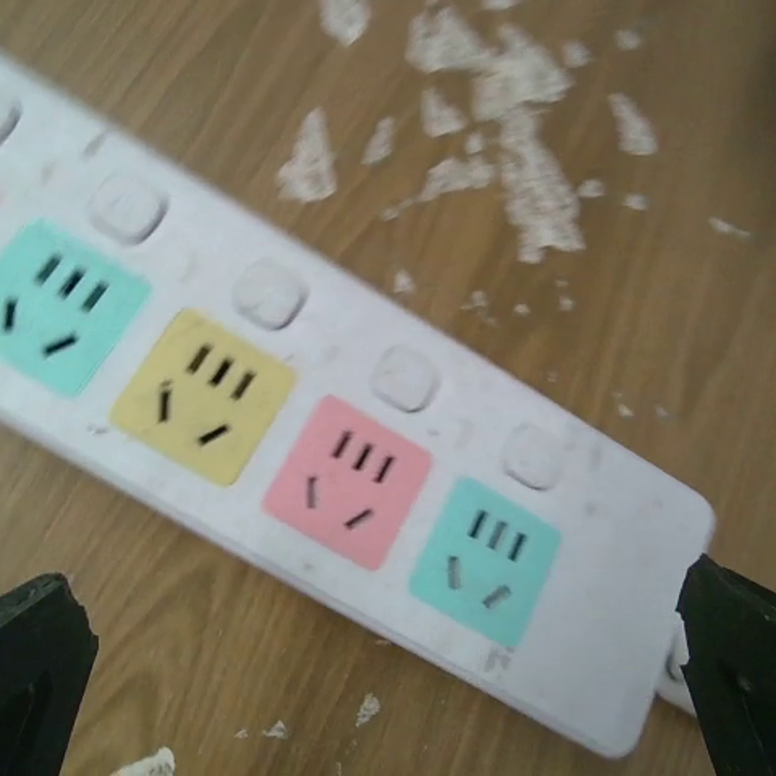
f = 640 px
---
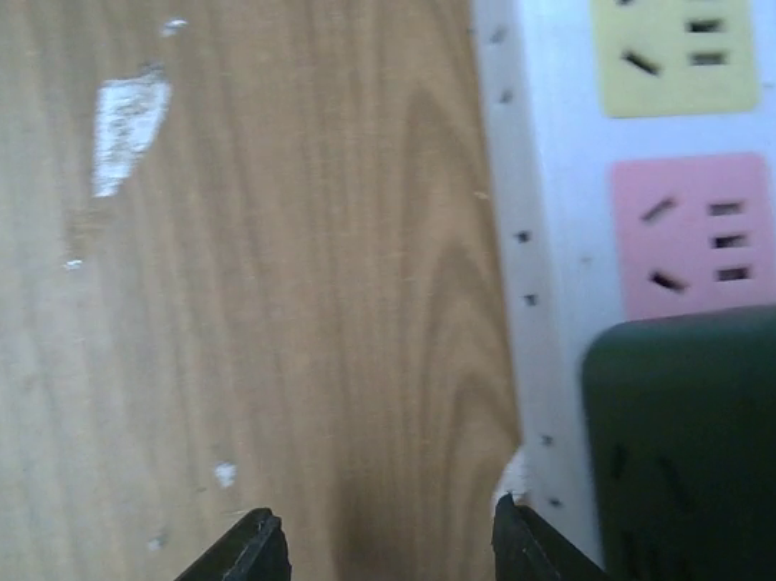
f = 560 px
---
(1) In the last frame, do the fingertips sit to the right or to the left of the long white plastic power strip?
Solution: left
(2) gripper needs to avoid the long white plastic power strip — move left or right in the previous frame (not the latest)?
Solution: right
